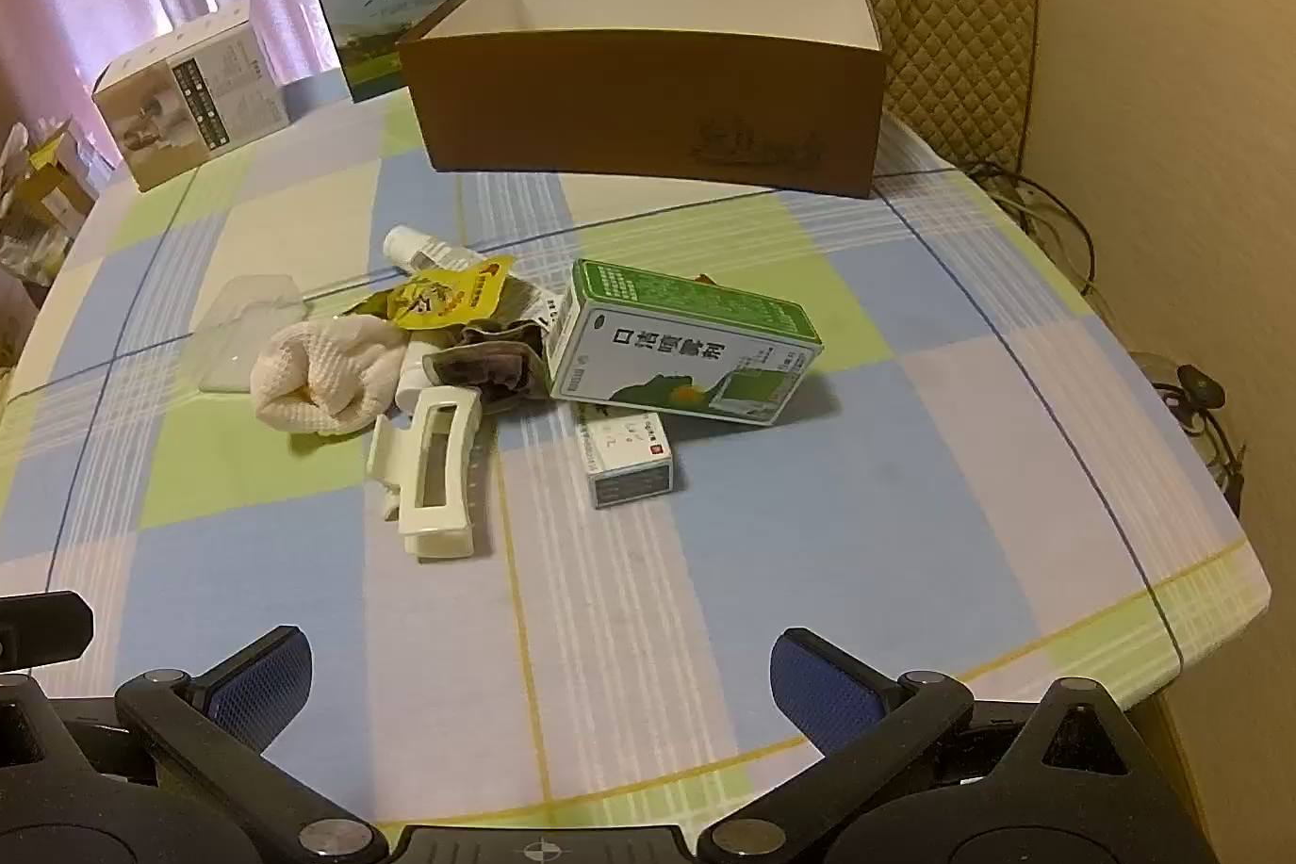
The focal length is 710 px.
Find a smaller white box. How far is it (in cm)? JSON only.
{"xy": [627, 460], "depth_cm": 30.0}
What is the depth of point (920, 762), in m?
0.069
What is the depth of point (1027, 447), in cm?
30.7
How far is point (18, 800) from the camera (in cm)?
5.0
